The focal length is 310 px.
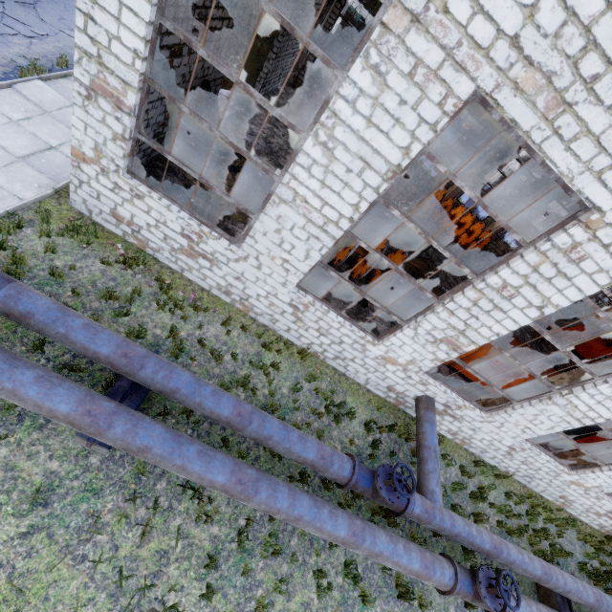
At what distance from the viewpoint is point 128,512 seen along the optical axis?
5230 millimetres

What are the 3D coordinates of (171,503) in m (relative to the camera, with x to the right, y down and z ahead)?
(-2.46, 3.62, 5.61)

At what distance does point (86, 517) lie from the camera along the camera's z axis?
16.1 feet

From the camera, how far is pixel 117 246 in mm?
7539

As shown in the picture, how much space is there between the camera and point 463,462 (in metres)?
10.6

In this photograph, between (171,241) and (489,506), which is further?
(489,506)

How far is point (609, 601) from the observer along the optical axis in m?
8.97

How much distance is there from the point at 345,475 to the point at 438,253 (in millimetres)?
15869

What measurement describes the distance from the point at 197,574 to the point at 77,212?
8242mm

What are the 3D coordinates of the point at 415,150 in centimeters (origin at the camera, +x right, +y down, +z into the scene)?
(180, -255, 503)

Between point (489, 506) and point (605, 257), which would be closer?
point (605, 257)

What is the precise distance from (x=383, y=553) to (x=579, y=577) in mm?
10542

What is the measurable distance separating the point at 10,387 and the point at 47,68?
10.2 m

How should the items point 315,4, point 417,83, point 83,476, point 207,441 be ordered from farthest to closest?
point 315,4 > point 207,441 > point 83,476 > point 417,83

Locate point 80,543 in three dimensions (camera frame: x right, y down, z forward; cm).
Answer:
(-349, 368, 474)

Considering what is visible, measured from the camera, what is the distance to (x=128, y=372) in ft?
17.5

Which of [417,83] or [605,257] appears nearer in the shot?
[417,83]

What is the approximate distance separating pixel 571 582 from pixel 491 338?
7562mm

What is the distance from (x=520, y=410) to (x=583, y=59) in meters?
8.41

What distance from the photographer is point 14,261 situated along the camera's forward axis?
6.16 m

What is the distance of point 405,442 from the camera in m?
9.63

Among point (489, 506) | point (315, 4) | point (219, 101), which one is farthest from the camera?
point (315, 4)

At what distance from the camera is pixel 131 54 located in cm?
504
